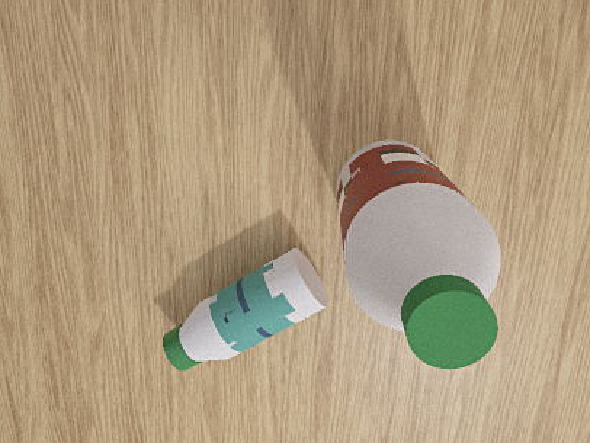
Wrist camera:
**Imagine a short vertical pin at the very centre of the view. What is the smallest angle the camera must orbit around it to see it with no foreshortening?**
71 degrees

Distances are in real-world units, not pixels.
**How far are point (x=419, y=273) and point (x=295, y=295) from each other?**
14.0 cm

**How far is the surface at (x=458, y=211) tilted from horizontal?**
61 degrees

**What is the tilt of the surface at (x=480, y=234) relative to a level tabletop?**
61 degrees

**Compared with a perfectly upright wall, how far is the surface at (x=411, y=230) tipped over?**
29 degrees

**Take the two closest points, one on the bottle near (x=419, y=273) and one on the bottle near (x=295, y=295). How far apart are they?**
3.7 cm

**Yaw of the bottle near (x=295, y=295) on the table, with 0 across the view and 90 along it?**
32 degrees

